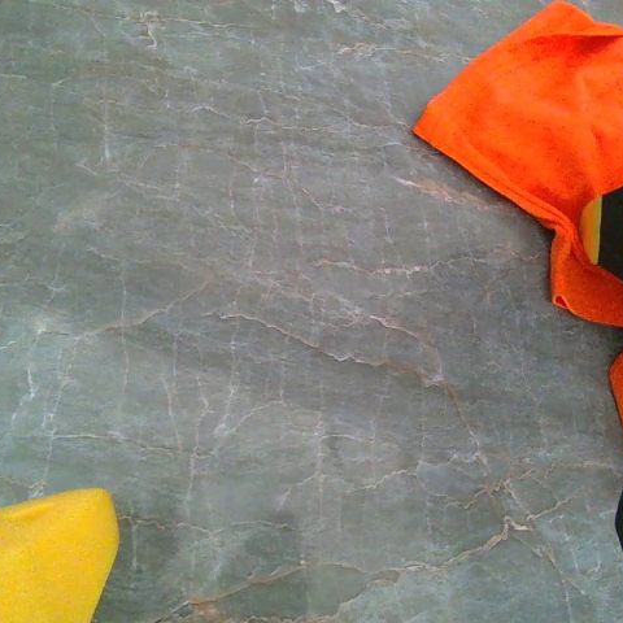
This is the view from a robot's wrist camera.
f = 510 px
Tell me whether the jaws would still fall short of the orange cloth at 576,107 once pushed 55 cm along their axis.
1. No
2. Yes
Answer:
1
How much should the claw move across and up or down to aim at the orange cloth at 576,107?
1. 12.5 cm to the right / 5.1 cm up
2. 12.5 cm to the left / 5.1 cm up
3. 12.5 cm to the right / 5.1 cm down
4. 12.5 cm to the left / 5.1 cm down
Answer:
1
